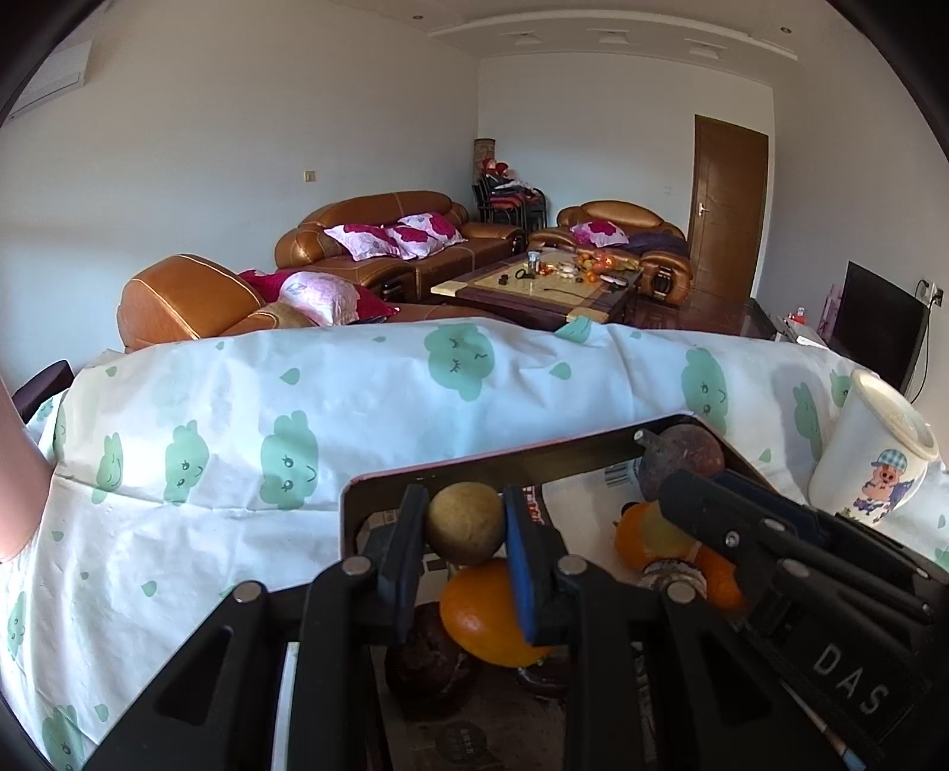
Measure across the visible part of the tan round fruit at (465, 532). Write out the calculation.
Actual span ≈ 2.6 cm
Endpoints: (465, 481), (465, 567)
Span in the image = 567 - 481 = 86 px
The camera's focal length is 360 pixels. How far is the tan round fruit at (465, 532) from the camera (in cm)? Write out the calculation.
Distance from the camera = focal length × actual span / span in the image = 360 × 2.6 / 86 = 10.9 cm
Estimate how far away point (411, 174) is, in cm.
298.9
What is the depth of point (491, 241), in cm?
299.1
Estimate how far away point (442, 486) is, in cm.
17.0
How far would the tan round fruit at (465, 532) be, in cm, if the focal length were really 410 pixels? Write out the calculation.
Distance from the camera = focal length × actual span / span in the image = 410 × 2.6 / 86 = 12.4 cm
